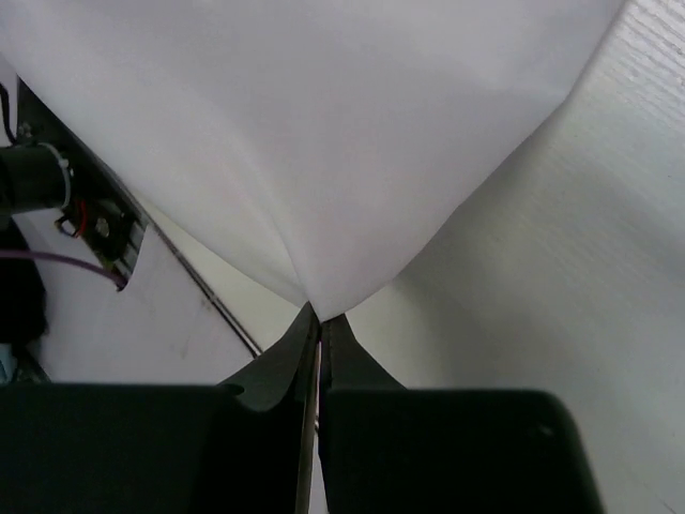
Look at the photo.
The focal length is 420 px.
Where along the depth axis is the point at (311, 100), counting from the camera?
[a] 29.4 centimetres [b] 16.6 centimetres [c] 52.2 centimetres [d] 92.6 centimetres
b
Where along the depth axis is the point at (232, 281), counting from the camera?
[a] 136.8 centimetres [b] 34.1 centimetres [c] 68.2 centimetres [d] 17.0 centimetres
b
Where along the depth axis is the point at (232, 292), counting from the camera?
[a] 34.5 centimetres [b] 67.5 centimetres
a
Where along the depth axis is the point at (194, 59), counting from the camera?
[a] 34.9 centimetres [b] 74.5 centimetres [c] 159.0 centimetres [d] 16.3 centimetres
d
Where along the depth axis is the point at (603, 446), counting from the camera?
[a] 12.6 centimetres [b] 21.3 centimetres
b
Where along the depth axis is the point at (207, 378), counting from the camera?
[a] 39.7 centimetres [b] 26.2 centimetres [c] 17.3 centimetres [d] 60.2 centimetres
a
Report the depth value at the point at (110, 16).
[a] 30.1 centimetres [b] 16.5 centimetres [c] 5.0 centimetres [d] 9.1 centimetres
b
how far the point at (110, 16) from the point at (232, 292)
[a] 21.7 centimetres [b] 41.1 centimetres [c] 11.5 centimetres
a
